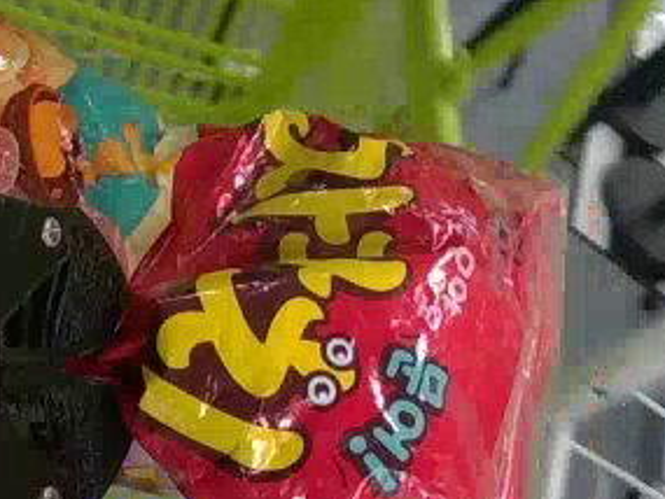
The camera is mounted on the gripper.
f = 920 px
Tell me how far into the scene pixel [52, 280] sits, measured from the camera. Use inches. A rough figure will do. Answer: around 6 in
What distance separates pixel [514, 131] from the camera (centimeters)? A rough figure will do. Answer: around 208 cm
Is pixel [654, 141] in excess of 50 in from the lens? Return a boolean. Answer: true
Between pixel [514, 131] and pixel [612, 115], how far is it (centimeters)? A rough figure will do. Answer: around 31 cm
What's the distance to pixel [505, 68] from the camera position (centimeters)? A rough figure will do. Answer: around 219 cm
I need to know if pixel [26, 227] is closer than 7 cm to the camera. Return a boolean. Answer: false
